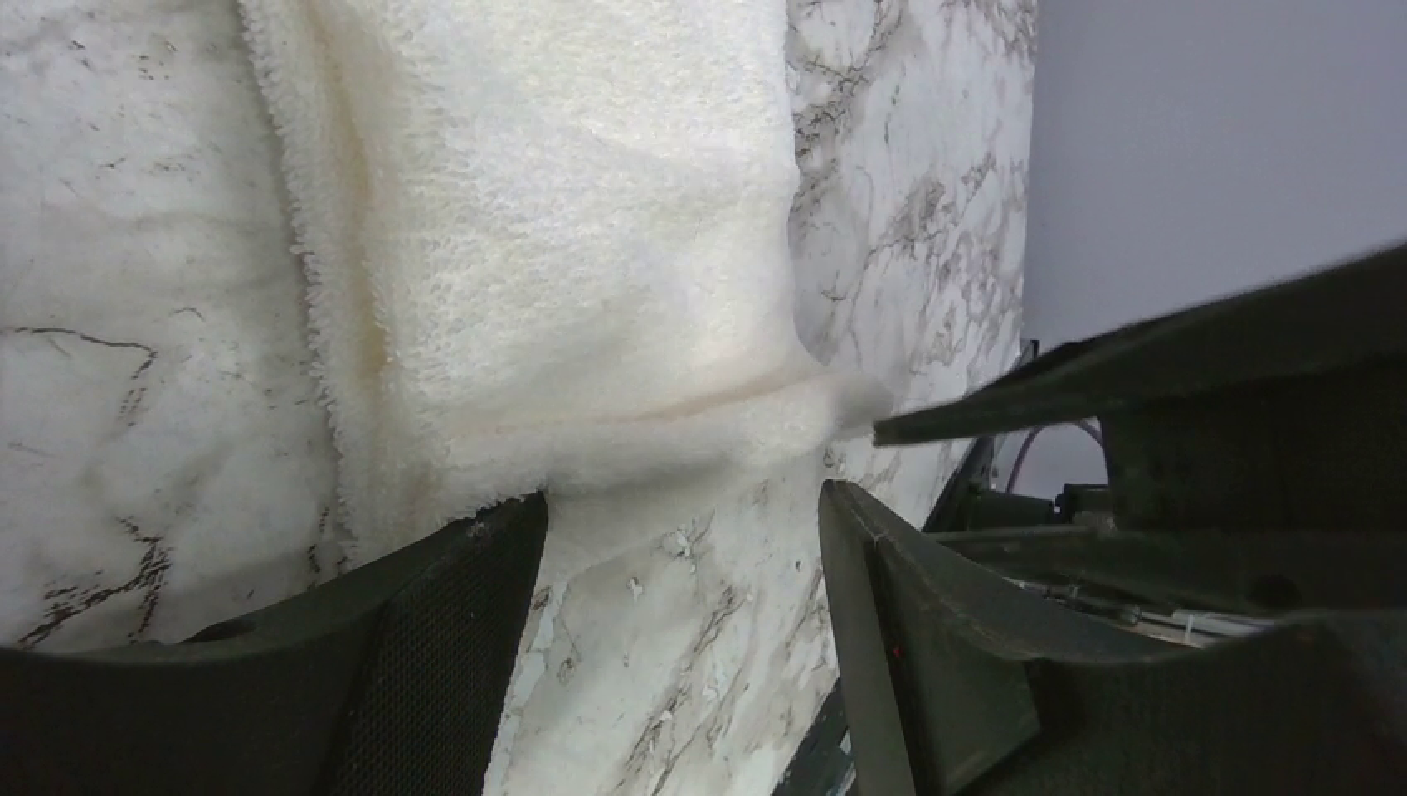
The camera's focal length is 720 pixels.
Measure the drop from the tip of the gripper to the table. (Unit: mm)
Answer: 33
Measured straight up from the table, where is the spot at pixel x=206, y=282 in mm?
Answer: 0
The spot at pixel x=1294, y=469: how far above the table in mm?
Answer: 146
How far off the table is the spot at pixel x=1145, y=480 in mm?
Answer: 117
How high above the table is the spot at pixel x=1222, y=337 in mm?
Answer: 127
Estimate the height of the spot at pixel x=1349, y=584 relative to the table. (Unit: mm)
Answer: 153
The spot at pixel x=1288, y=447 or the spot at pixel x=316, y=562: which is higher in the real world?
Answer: spot at pixel x=1288, y=447
